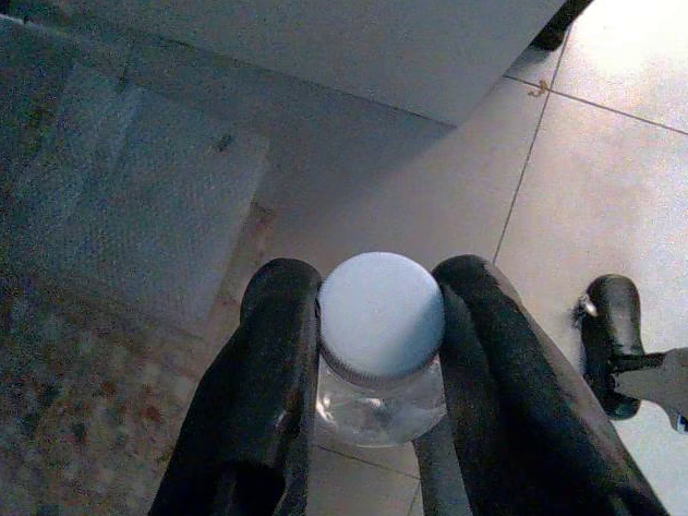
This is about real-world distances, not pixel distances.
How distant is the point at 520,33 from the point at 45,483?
813 mm

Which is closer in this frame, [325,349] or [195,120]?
[325,349]

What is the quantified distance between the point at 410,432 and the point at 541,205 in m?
0.57

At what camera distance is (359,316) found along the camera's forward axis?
0.09 m

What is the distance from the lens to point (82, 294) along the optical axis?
632 mm

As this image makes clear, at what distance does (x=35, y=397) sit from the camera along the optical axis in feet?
2.09

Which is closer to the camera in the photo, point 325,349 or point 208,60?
point 325,349

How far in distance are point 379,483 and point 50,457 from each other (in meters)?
0.47

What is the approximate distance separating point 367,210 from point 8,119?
0.53m

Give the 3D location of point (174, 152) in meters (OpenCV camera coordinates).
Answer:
(-0.238, -0.149, 0.627)

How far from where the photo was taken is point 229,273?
0.63m

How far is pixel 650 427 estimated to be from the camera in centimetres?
60.8

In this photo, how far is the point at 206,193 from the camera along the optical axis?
626 millimetres

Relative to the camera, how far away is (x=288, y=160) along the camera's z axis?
622 mm

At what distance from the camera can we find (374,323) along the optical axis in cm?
8.7

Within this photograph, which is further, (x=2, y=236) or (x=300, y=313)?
(x=2, y=236)

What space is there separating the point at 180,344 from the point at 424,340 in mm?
605

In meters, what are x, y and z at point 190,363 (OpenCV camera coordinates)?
(-0.217, 0.149, 0.628)

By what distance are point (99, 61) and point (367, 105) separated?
1.273 feet

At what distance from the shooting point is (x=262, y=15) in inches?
18.04

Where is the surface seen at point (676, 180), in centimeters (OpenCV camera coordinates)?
(46.2, -10.8, 61.0)
